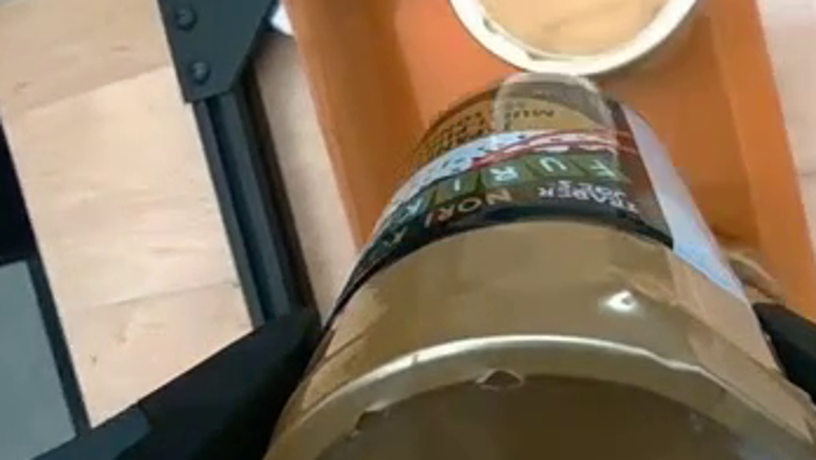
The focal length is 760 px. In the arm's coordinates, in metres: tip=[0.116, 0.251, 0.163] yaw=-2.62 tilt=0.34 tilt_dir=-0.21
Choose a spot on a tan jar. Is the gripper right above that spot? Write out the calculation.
Tan jar: pixel (554, 376)
Spot straight below the gripper: (523, 353)
Offset right in the image ≈ 0.010 m
Offset up in the image ≈ 0.012 m (measured parallel to the ground, though from here the point appears below the landing spot)
Image right, in the arm's axes = (cos(yaw), sin(yaw)) = (cos(-2.62), sin(-2.62)) = (-0.867, -0.498)
Image up, in the arm's axes = (-sin(yaw), cos(yaw)) = (0.498, -0.867)
Move = offset right · image right + offset up · image up = 0.010 · (-0.867, -0.498) + 0.012 · (0.498, -0.867) = (-0.003, -0.015) m
Goal = tip + move = (0.116, 0.251) + (-0.003, -0.015) = (0.113, 0.236) m
Length of the move = √((-0.003)² + (-0.015)²) = 0.015 m
Lined up (within 0.02 m)? 0.015 < 0.02, so yes
